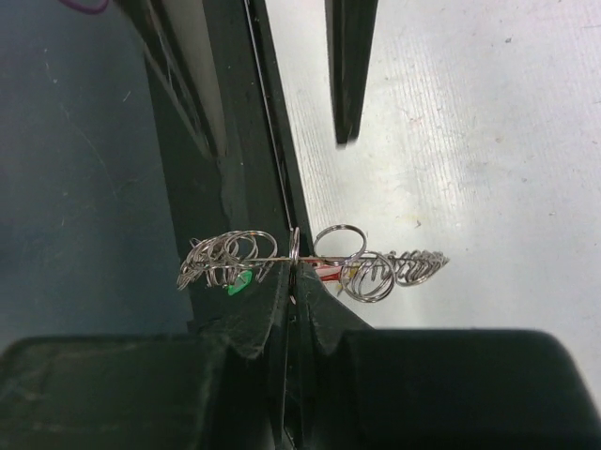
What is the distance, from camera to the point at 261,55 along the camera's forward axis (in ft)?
1.324

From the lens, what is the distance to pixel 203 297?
41.3cm

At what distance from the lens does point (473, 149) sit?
34.6 cm

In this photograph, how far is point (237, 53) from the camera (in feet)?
1.339

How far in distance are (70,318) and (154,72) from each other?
1.055 feet

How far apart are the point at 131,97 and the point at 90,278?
0.752 ft

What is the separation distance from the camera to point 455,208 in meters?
0.349

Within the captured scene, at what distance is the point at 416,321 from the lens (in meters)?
0.356

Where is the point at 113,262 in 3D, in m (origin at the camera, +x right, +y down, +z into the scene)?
(-0.225, 0.047, 0.446)

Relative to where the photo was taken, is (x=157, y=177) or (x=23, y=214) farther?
(x=23, y=214)

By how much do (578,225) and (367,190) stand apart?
0.617 feet

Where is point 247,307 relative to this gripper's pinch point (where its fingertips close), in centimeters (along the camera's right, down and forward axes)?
(-1.0, 0.3, -5.4)

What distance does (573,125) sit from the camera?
326 millimetres

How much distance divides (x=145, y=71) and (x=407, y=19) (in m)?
0.302

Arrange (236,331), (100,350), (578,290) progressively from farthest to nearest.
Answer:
(578,290), (236,331), (100,350)

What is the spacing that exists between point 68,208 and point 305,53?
0.349 m

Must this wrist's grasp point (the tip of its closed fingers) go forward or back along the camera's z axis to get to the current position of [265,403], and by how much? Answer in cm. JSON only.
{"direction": "back", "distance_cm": 8.9}

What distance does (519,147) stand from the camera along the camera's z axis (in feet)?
1.103

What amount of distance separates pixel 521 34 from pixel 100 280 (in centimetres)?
52.5

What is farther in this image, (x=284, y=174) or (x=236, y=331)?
(x=284, y=174)

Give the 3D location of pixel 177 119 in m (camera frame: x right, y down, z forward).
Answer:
(-0.141, -0.121, 0.426)

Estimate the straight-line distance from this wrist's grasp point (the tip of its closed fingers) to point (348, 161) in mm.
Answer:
247

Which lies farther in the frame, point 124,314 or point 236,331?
point 124,314

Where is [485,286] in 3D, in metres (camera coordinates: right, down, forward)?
(0.174, 0.058, 0.341)

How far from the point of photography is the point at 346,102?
3.78 inches

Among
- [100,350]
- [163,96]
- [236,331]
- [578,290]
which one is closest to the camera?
[100,350]

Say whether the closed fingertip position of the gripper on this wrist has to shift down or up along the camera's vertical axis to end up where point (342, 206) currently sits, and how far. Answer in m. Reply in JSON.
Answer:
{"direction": "up", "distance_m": 0.036}
